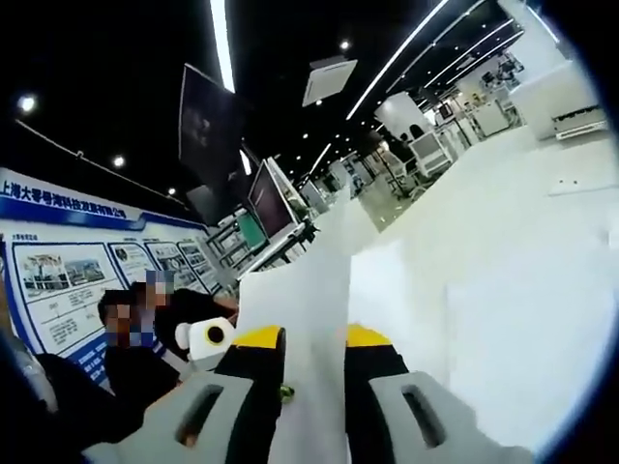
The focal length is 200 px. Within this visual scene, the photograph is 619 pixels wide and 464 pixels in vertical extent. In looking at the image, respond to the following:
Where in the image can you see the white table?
[521, 241]

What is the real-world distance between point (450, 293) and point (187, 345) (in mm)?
327

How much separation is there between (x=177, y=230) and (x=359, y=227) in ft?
11.07

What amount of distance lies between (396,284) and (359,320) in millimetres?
80

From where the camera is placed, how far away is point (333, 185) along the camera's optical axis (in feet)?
17.58

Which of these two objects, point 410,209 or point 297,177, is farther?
point 297,177

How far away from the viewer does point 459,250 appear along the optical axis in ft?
0.79

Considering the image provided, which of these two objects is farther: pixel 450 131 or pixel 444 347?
pixel 450 131

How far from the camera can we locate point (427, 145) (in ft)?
7.33

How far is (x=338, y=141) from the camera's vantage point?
4.99m

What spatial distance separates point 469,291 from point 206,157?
948 mm

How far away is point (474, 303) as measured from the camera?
0.495 ft

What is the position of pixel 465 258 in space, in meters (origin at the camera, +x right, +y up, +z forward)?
(0.211, -0.032, 0.216)

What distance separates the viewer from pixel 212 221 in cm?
139.5

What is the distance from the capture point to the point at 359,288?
1.197ft

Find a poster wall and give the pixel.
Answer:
(78, 261)

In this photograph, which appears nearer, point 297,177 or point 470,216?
point 470,216

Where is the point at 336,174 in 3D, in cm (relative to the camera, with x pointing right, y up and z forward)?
(69.5, 159.5, 522.1)

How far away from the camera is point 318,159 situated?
5.06 m

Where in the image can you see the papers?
(300,291)
